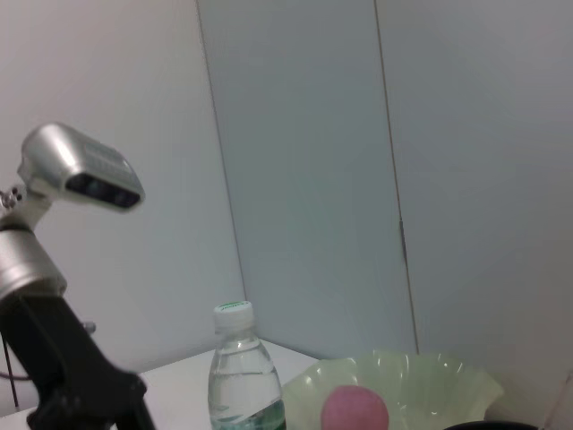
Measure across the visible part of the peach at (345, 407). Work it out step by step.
Real size ≈ 6.0 cm
Opposite edges: (323, 407), (386, 407)
Size in the image = 386 − 323 = 63 px
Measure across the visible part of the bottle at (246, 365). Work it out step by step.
Real size ≈ 4.9 cm
Opposite edges: (211, 365), (273, 365)
Size in the image = 273 − 211 = 62 px
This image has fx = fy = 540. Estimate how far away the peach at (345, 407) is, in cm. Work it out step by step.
Distance from the camera = focal length × real size ÷ size in the image = 540 × 6.0 ÷ 63 = 51.4 cm
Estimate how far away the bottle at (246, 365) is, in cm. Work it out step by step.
Distance from the camera = focal length × real size ÷ size in the image = 540 × 4.9 ÷ 62 = 42.7 cm
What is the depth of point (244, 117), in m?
0.87
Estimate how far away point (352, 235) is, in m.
0.70
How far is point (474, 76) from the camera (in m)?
0.52
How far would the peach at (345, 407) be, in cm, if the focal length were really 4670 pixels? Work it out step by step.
Distance from the camera = focal length × real size ÷ size in the image = 4670 × 6.0 ÷ 63 = 444.8 cm
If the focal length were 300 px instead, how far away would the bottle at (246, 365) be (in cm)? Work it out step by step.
Distance from the camera = focal length × real size ÷ size in the image = 300 × 4.9 ÷ 62 = 23.7 cm
